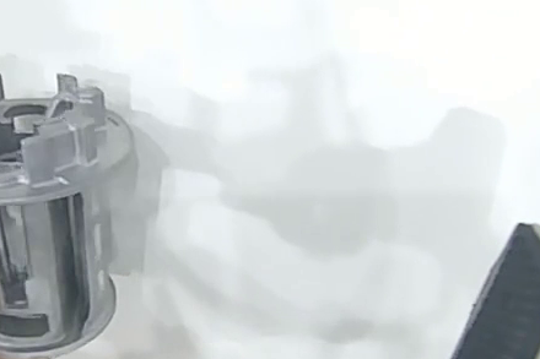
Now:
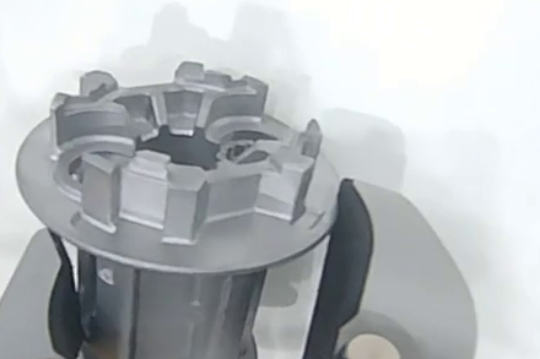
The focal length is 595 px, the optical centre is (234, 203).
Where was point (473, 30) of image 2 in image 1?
[497, 104]
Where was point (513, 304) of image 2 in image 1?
hidden
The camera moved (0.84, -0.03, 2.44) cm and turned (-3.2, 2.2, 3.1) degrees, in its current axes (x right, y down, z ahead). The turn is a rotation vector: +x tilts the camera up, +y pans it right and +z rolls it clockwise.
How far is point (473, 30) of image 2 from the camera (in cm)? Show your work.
In image 1: (497, 104)
Lens distortion: too large to triangulate
Depth by eye ≈ 11.1 cm
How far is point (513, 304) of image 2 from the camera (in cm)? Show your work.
In image 1: hidden, so can't triangulate
Depth by eye ≈ 13.8 cm
